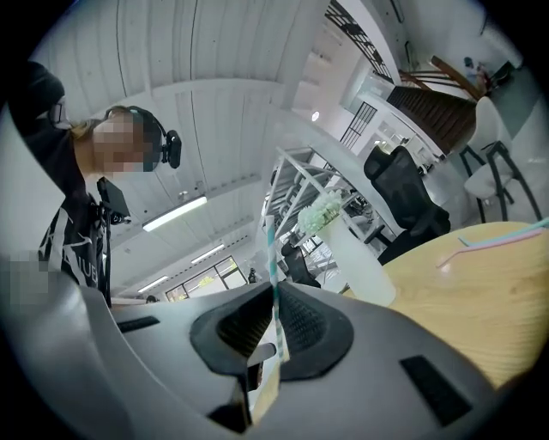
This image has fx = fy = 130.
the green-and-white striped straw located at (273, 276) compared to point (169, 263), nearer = green-and-white striped straw located at (273, 276)
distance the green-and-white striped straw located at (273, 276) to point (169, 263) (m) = 4.6
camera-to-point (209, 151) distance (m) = 1.8
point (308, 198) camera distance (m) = 1.9
